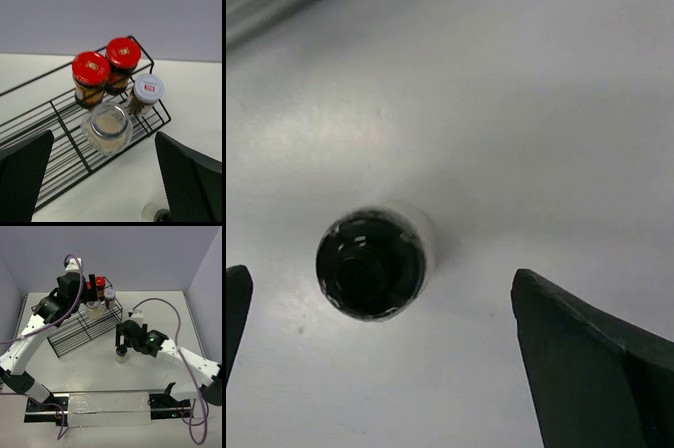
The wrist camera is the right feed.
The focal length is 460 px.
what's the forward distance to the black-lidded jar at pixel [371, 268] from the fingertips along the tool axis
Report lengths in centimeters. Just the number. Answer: 2.9
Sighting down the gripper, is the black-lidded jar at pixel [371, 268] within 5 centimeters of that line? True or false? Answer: True
